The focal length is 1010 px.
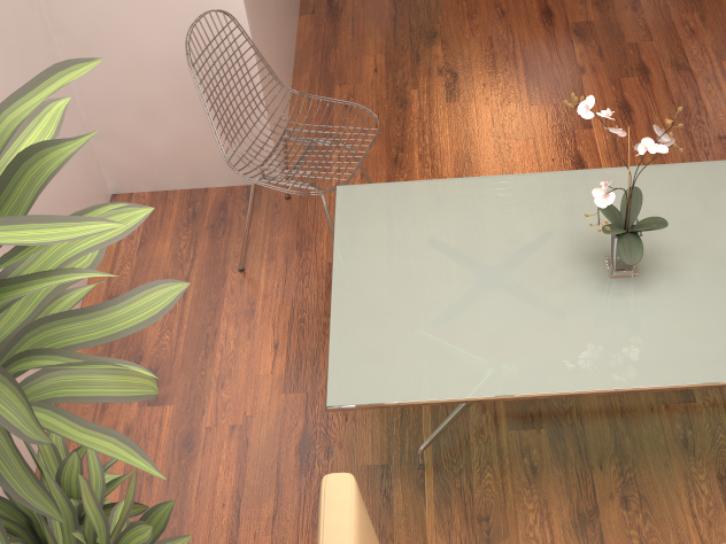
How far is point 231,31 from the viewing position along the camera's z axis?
12.0ft

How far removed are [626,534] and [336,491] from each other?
1153mm

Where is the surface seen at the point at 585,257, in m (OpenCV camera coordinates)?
(0.65, -0.04, 2.98)

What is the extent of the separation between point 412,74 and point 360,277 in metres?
2.05

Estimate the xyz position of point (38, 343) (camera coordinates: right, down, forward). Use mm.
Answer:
(-478, 108, 1531)

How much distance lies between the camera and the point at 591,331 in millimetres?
2757

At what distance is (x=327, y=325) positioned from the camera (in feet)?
12.1

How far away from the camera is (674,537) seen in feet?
9.42

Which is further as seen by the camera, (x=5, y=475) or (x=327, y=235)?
(x=327, y=235)

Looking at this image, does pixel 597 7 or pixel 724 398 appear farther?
pixel 597 7

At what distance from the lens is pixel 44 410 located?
1.51 metres

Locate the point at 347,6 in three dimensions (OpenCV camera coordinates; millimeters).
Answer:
(-70, -1334, 5348)

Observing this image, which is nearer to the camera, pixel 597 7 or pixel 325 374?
pixel 325 374

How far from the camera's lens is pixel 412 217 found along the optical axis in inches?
126

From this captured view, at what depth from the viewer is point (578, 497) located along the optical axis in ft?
9.88

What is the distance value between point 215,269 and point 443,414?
1159 millimetres

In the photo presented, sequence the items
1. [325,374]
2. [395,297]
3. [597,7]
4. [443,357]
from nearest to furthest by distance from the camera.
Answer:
[443,357], [395,297], [325,374], [597,7]

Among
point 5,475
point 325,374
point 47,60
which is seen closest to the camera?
point 5,475

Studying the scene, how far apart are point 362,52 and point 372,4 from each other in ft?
1.49

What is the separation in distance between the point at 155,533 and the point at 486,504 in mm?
1625

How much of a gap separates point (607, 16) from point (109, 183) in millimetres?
2498

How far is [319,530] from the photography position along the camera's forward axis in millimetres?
2106

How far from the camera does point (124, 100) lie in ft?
13.4
